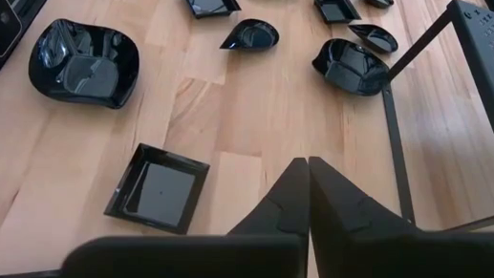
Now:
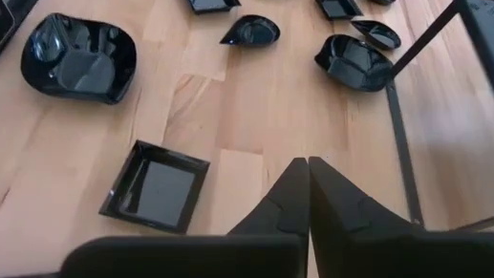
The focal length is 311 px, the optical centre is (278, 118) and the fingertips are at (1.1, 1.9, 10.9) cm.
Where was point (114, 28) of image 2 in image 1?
[117, 34]
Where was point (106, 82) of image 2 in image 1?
[110, 87]
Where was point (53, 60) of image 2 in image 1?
[59, 65]
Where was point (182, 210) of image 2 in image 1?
[183, 210]
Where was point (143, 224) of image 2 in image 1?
[146, 224]
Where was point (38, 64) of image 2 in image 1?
[46, 71]
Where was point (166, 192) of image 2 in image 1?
[167, 193]
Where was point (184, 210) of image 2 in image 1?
[185, 211]
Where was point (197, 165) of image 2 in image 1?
[197, 167]
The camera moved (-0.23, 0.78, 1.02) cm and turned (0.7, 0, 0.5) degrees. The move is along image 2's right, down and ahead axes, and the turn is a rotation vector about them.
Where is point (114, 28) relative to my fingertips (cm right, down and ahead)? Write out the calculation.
Match in image 1: (117, 34)
Lens distortion: small, but the shift is too small to rely on once the turn is undone
Depth by eye ≈ 29.1 cm
Right of the camera ≈ -15.5 cm
Down from the camera ≈ -8.6 cm
Offset = (right, down, depth) - fingertips = (-15.5, -8.6, 29.1) - (1.1, 1.9, 10.9) = (-16.6, -10.5, 18.2) cm
Between the fingers? no
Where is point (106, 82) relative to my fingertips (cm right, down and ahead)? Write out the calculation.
Match in image 1: (110, 87)
Lens distortion: small
With the camera's turn undone = (110, 87) rotated by (-0.7, 0, -0.5) degrees = (110, 92)
Disparity in y = 92 - 82 = 10 px
Pixels from centre = 92 - 118 = -26 px
Depth = (focal length × move down - pixels from centre × move ahead) / disparity = (311 × 0.78 - (-26) × 1.02) / 10 = (242.58 - (-26.52)) / 10 = 269.1 / 10 = 26.9 cm
Right of the camera = (x - centre x) × depth / focal length = (106 - 278) × 26.9 / 311 = -14.9 cm
Down from the camera = (y - centre y) × depth / focal length = (82 - 118) × 26.9 / 311 = -3.1 cm
Offset = (right, down, depth) - fingertips = (-14.9, -3.1, 26.9) - (1.1, 1.9, 10.9) = (-16.0, -5.0, 16.0) cm
Between the fingers? no
